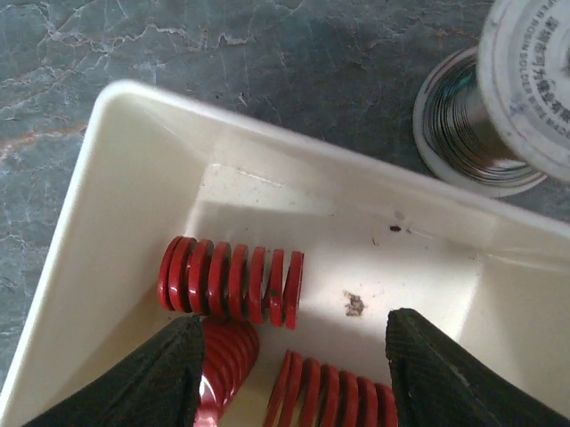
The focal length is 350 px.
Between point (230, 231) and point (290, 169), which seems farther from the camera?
point (230, 231)

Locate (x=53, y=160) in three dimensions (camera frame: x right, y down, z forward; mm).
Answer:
(-107, -24, 160)

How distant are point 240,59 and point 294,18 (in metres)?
0.03

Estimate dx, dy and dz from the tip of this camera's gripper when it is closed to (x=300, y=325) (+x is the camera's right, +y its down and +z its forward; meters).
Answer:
(0.007, 0.016, 0.054)

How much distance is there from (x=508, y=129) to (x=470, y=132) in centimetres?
3.8

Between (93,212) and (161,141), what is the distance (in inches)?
1.22

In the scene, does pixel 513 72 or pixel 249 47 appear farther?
pixel 249 47

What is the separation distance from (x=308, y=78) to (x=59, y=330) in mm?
132

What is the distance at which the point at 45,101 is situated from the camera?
160 millimetres

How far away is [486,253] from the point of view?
0.14 m

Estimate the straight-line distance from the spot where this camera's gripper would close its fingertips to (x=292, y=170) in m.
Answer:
0.05

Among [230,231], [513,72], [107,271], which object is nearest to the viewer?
[513,72]

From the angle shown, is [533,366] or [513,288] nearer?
[533,366]

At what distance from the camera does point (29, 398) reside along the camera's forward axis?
99 millimetres

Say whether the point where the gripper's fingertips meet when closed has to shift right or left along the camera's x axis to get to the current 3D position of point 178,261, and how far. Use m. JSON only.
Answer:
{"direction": "left", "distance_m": 0.040}

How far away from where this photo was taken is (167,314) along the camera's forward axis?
0.507 ft

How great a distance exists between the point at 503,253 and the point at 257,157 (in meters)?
0.10

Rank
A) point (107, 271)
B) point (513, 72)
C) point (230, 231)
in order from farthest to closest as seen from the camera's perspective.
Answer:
1. point (230, 231)
2. point (107, 271)
3. point (513, 72)

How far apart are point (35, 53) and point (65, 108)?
30 millimetres

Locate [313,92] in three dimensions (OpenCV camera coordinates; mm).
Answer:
(13, -52, 152)

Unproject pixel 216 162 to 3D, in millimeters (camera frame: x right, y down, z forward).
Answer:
(-28, -21, 149)

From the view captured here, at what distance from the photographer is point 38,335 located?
0.10m

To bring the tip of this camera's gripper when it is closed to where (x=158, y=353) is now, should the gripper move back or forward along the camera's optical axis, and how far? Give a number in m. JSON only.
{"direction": "back", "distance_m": 0.025}

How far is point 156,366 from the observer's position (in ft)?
0.22

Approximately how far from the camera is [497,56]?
8.8cm

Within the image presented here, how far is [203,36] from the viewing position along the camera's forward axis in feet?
0.51

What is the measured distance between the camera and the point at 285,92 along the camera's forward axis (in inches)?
6.00
